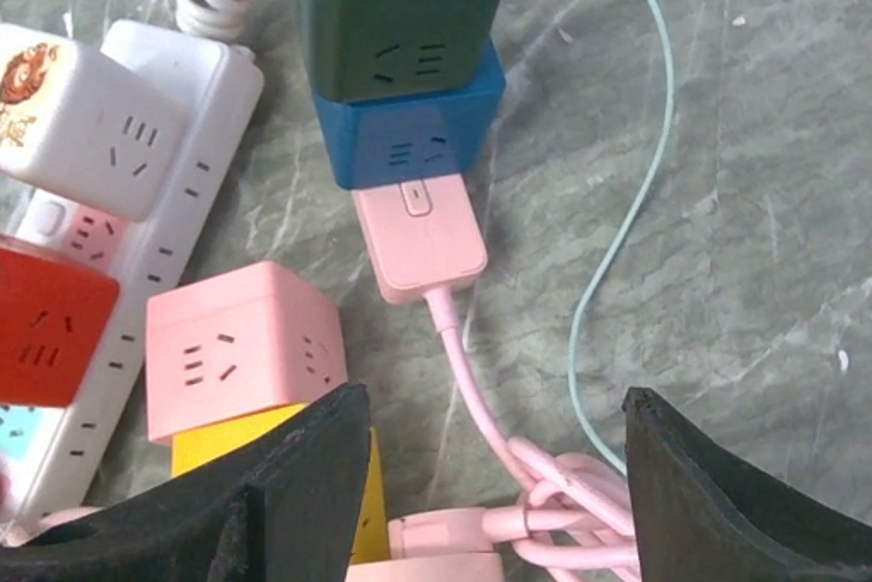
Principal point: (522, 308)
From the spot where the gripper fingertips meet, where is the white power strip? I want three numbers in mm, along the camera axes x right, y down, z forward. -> -201, 39, 165
